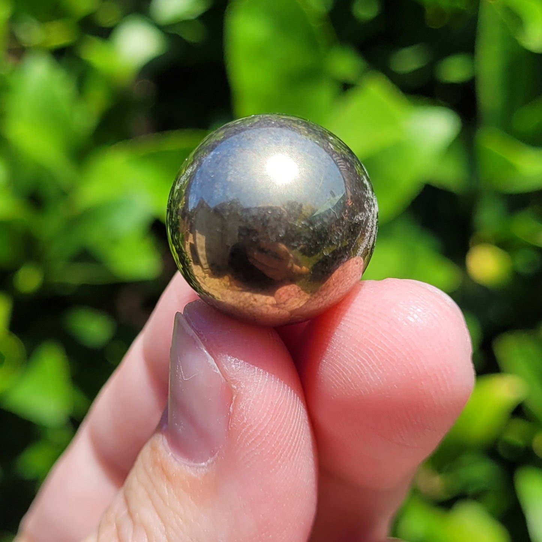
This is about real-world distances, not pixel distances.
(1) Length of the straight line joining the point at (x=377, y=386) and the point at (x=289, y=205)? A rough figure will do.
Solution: approx. 3 cm
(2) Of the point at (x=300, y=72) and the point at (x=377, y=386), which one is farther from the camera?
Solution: the point at (x=300, y=72)
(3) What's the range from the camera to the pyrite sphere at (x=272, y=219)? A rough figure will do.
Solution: approx. 9 cm
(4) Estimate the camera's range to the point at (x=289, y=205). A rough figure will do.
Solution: approx. 9 cm
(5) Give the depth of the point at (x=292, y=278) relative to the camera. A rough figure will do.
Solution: approx. 9 cm
